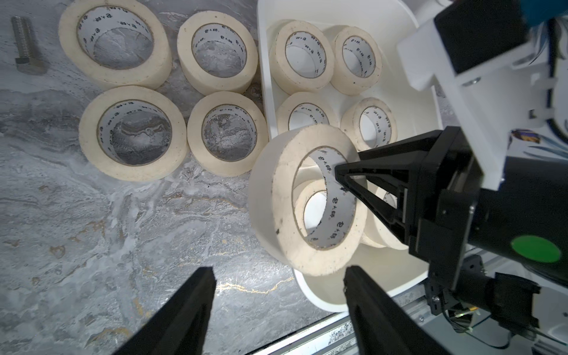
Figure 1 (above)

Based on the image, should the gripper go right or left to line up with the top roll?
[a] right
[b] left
b
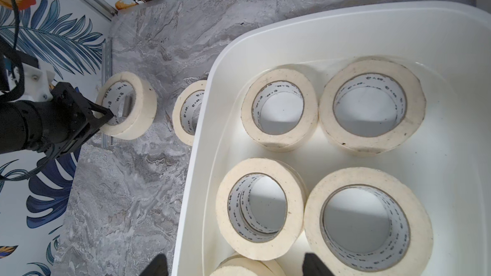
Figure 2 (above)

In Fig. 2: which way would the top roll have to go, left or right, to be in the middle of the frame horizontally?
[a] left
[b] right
a
